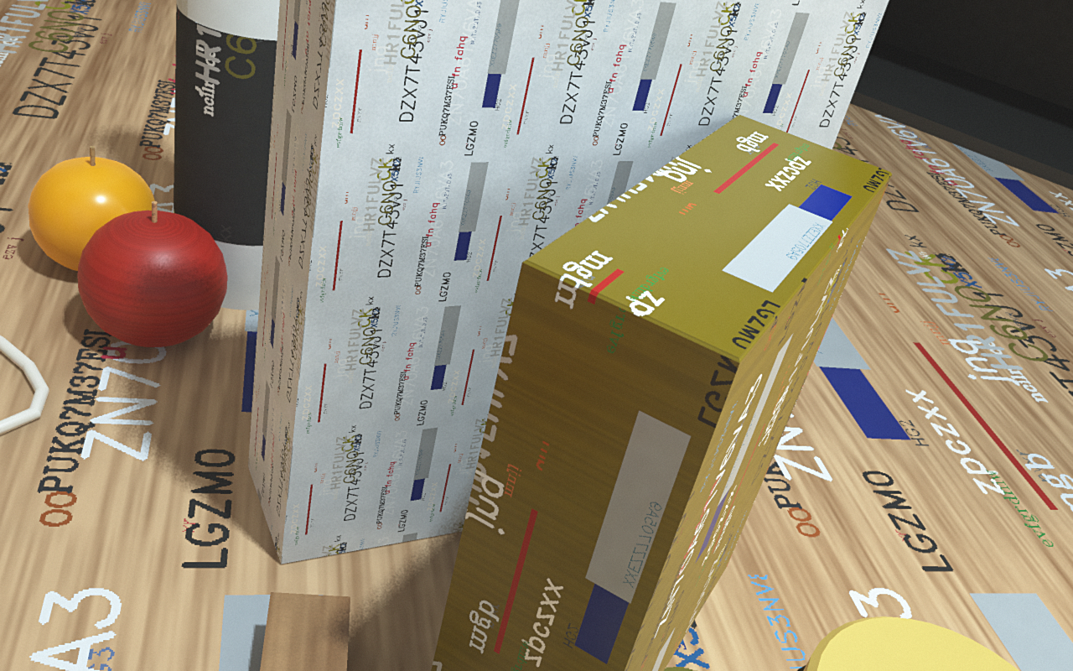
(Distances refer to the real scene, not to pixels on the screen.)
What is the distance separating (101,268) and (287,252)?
16.0 centimetres

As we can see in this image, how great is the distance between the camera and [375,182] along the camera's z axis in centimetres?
33.8

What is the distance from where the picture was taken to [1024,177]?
1.012 meters

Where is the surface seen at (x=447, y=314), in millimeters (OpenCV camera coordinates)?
(-33, -8, 382)

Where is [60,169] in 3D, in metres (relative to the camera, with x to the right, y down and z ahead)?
(-0.244, -0.085, 0.537)

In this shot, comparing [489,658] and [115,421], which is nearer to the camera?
[489,658]

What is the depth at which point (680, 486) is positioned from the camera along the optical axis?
0.264 metres

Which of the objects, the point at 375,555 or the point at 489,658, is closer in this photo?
the point at 489,658

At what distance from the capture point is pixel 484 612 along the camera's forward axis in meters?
0.320

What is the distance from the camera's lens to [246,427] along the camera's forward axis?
48.5cm

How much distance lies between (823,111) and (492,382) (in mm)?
166

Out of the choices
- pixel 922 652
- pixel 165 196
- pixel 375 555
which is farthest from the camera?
pixel 165 196

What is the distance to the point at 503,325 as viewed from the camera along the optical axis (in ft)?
1.303

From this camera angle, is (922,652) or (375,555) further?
(375,555)

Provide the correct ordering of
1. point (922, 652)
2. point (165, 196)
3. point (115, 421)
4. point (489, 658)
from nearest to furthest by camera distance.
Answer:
1. point (922, 652)
2. point (489, 658)
3. point (115, 421)
4. point (165, 196)

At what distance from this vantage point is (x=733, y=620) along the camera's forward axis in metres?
0.446

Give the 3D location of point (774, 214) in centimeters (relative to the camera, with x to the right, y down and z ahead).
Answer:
(7.2, -3.6, 31.5)

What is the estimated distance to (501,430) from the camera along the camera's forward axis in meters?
0.286

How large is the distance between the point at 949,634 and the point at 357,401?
0.216 m

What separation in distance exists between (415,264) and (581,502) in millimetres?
120

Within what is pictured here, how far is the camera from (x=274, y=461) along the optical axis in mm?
416

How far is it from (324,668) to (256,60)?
282 millimetres

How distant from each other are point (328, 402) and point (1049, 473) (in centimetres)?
42.3
